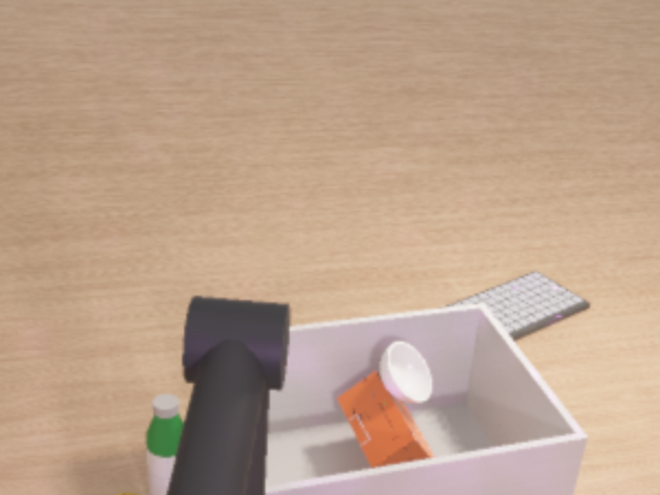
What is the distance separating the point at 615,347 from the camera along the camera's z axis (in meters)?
1.64

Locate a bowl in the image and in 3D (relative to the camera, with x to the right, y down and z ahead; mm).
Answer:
(406, 373), at (104, 169, 1363)

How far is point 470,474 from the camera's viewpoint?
1.14 meters

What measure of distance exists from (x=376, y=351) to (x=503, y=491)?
0.30 metres

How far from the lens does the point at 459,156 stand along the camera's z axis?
2273mm

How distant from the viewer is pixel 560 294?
1746 millimetres

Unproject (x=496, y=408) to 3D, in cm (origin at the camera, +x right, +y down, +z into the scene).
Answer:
(23.0, 22.0, 138.0)

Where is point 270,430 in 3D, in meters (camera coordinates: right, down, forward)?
(-0.080, 0.252, 1.402)

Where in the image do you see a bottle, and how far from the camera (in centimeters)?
[163, 447], 120.7 centimeters

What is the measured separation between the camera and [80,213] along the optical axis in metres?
1.94

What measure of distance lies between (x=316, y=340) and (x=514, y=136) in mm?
1195

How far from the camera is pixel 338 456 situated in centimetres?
136.8

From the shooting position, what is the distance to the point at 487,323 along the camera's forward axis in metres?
1.39

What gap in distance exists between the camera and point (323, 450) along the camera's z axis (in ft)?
4.52
